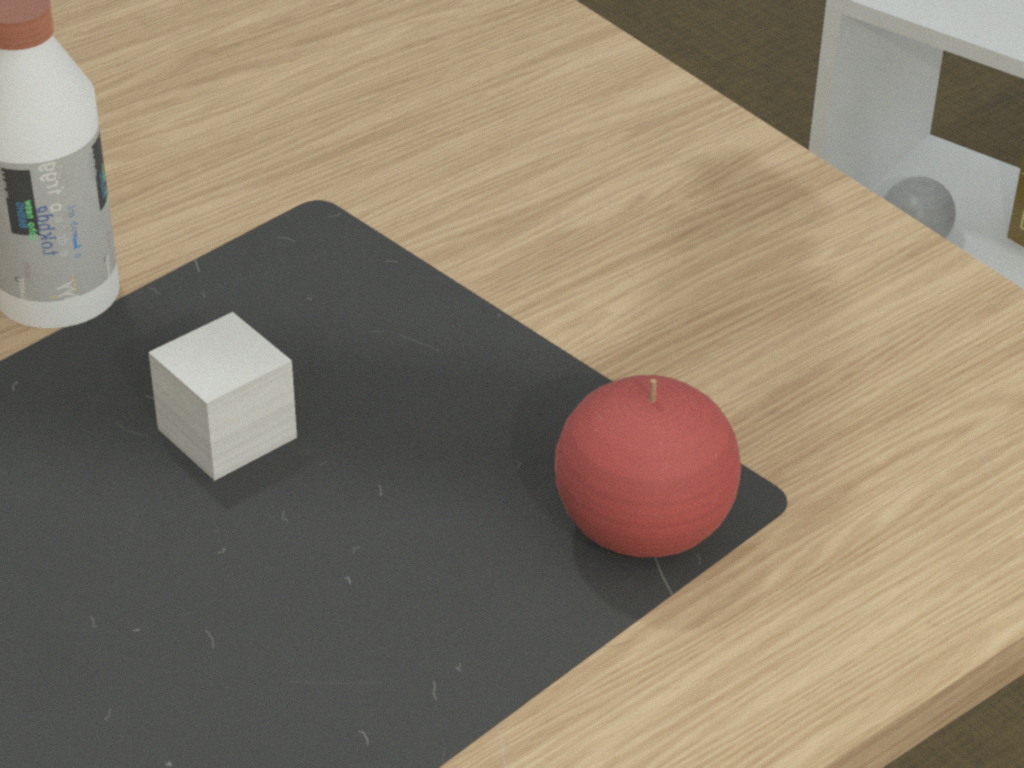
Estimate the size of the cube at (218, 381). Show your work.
True span ~ 6.0 cm
Endpoints: (194, 330), (255, 458)
Apparent span = sqrt((255 - 194)**2 + (458 - 330)**2) = 142 px
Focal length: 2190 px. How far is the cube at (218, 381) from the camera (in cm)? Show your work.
Distance from the camera = focal length * true span / apparent span = 2190 * 6.0 / 142 = 92.5 cm
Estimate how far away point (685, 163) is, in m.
1.10
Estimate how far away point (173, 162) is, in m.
1.09
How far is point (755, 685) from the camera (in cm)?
83.0
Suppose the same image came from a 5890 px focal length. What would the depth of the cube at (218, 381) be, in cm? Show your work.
Distance from the camera = focal length * true span / apparent span = 5890 * 6.0 / 142 = 248.9 cm
